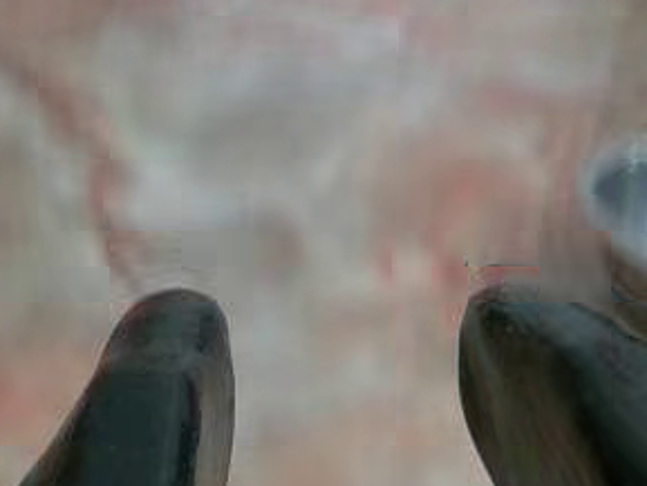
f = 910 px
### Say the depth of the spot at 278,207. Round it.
I'd estimate 0.37 meters.

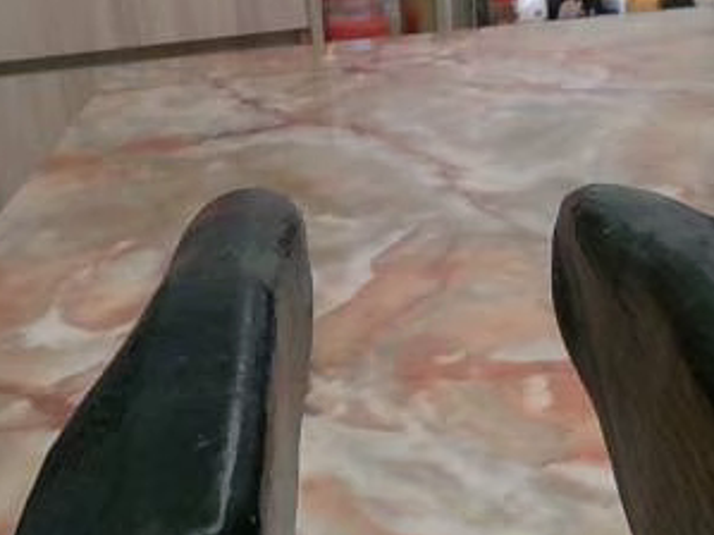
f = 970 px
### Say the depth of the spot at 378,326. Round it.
I'd estimate 0.46 meters.

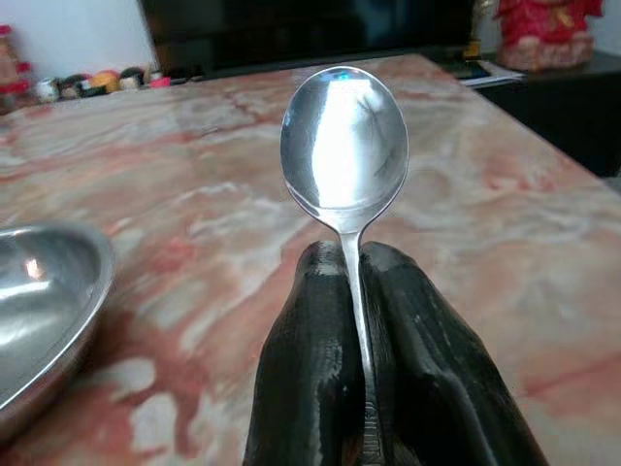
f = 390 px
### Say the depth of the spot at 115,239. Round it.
I'd estimate 0.32 meters.

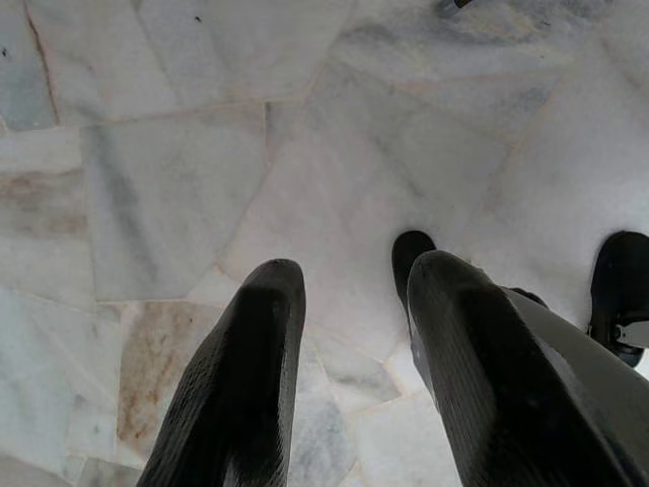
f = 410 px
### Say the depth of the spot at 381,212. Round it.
I'd estimate 0.66 meters.

